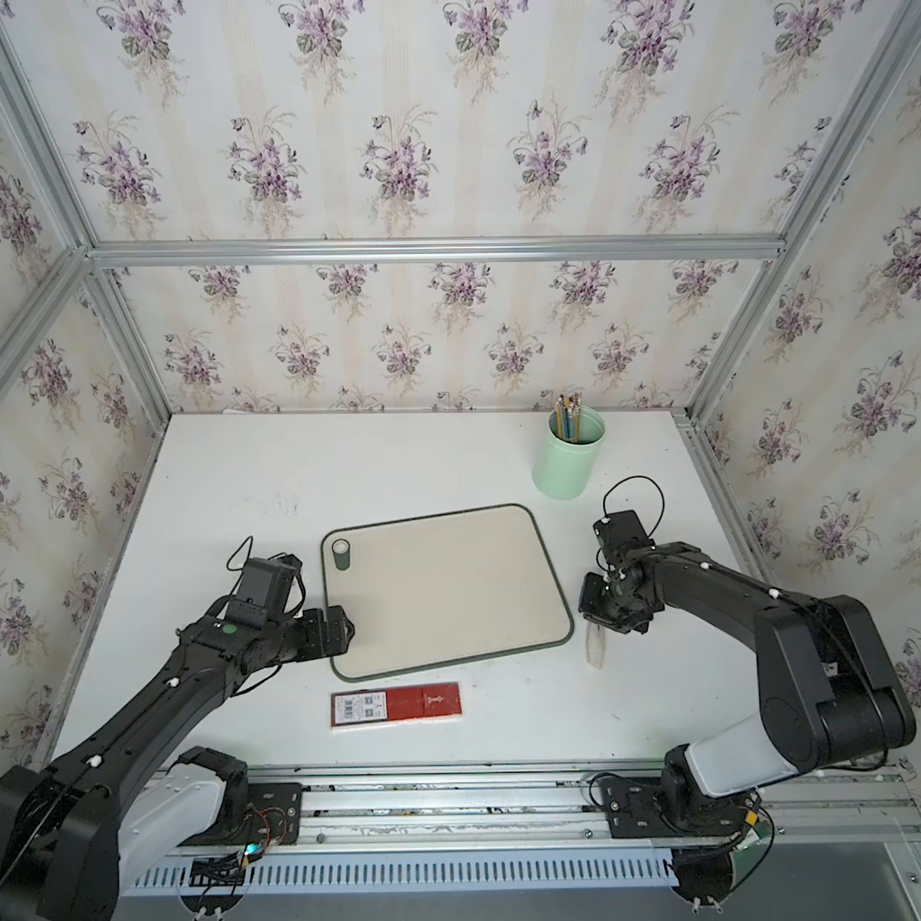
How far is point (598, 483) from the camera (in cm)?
111.2
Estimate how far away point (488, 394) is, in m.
1.244
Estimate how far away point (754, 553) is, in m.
1.069
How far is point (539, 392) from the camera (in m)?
1.249
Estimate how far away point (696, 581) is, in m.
0.602
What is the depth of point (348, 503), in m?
1.070
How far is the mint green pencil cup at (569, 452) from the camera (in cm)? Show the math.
Actual size ≈ 18.6 cm
Edge pixels: (554, 497), (584, 407)
Size in pixels = sqrt((584 - 554)^2 + (497 - 407)^2) = 95 px
Focal length ≈ 560 px
Distance = focal length * actual size / size in pixels = 560 * 18.6 / 95 = 109.6 cm
